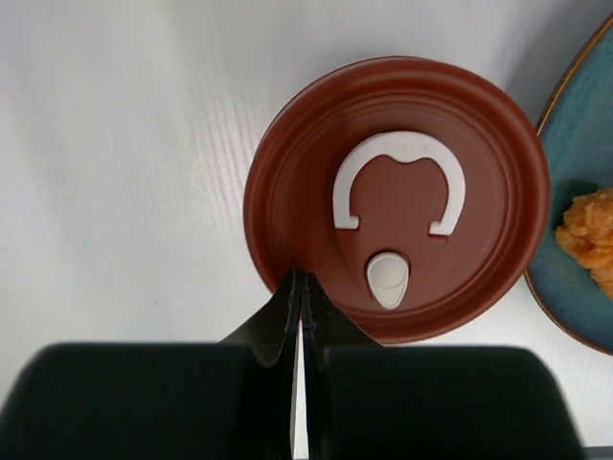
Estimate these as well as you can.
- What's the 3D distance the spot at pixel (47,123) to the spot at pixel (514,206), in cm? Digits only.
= 22.5
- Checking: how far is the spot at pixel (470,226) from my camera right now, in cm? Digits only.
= 14.2
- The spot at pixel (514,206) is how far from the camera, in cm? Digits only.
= 13.9
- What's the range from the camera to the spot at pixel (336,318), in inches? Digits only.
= 3.8
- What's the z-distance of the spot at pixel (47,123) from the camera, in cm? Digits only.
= 19.2
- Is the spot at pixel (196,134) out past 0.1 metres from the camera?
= Yep
